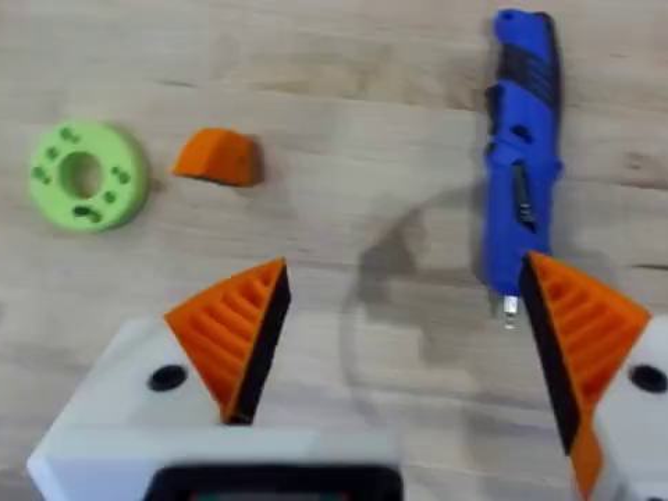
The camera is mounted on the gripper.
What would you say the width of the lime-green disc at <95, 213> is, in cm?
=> Around 9.3 centimetres across.
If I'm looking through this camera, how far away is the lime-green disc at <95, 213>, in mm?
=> I'd say 402 millimetres.
